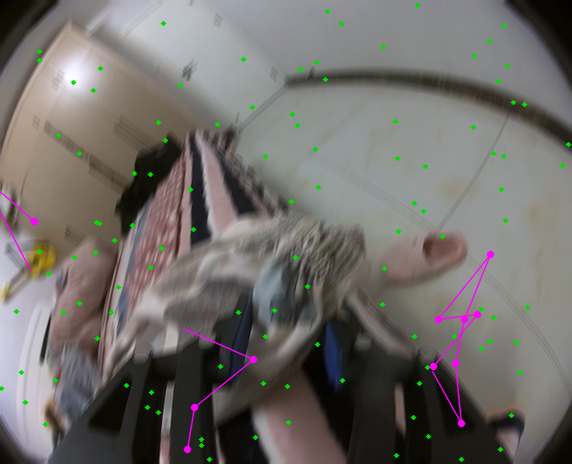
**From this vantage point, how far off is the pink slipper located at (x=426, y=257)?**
47.4 cm

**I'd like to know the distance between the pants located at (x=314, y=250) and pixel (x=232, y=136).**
260.4 cm

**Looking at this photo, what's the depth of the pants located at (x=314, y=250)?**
10.8 cm

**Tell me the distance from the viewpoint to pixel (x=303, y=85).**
189.3 cm

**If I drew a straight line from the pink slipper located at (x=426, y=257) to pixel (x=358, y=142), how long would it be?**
71.4 cm

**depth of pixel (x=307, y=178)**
105.8 cm

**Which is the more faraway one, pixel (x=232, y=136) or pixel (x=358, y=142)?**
pixel (x=232, y=136)

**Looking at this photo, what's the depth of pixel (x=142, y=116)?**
135.5 cm

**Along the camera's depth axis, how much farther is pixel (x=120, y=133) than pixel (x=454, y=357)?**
98.2 cm

